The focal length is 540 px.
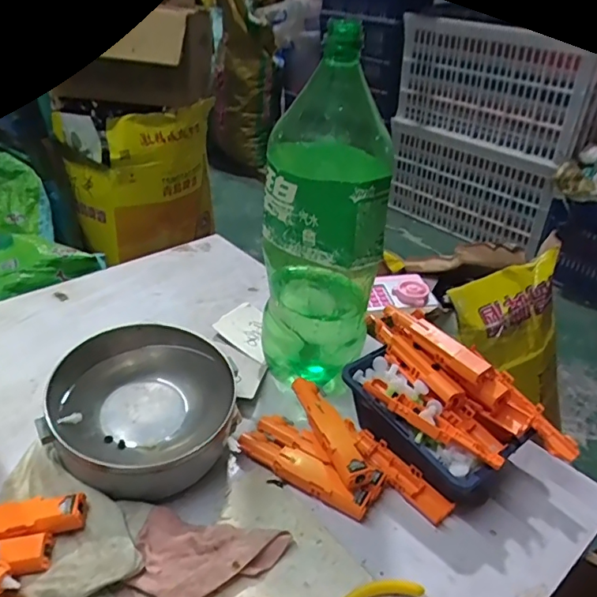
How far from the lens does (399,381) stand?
1.491ft

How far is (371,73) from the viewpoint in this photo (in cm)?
185.9

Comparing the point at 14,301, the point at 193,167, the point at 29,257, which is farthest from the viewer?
the point at 193,167

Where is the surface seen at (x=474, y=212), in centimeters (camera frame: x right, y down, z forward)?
(62.2, -30.5, 188.8)

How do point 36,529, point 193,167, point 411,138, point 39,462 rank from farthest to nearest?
point 411,138, point 193,167, point 39,462, point 36,529

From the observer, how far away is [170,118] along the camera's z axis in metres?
1.043

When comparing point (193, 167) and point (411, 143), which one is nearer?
point (193, 167)

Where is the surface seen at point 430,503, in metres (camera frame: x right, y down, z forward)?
(0.106, 0.164, 0.428)

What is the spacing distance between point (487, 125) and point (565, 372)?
0.776m

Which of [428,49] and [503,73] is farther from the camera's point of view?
[428,49]

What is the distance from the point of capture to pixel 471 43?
1.567 m

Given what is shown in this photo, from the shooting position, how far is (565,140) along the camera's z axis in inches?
58.28

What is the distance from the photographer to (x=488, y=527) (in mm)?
417

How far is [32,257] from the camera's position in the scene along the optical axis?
0.696 meters

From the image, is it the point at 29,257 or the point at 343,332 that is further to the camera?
the point at 29,257

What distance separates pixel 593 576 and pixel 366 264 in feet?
2.761

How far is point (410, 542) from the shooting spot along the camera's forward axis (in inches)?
15.82

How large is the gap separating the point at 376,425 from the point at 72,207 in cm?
90.2

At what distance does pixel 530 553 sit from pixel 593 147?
131.0 centimetres

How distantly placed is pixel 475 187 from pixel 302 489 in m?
1.607

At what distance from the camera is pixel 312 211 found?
1.381 feet

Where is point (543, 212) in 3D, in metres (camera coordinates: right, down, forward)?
(0.762, -0.266, 1.664)

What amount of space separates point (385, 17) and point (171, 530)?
5.788 ft
